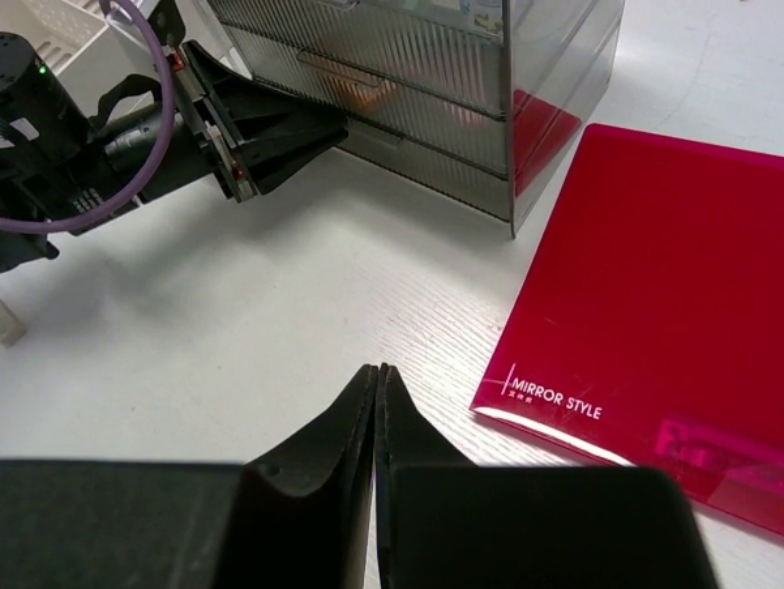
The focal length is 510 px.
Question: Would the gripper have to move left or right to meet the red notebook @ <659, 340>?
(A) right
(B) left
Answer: (A)

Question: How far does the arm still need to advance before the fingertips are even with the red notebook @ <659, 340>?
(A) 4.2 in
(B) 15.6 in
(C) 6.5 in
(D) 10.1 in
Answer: (A)

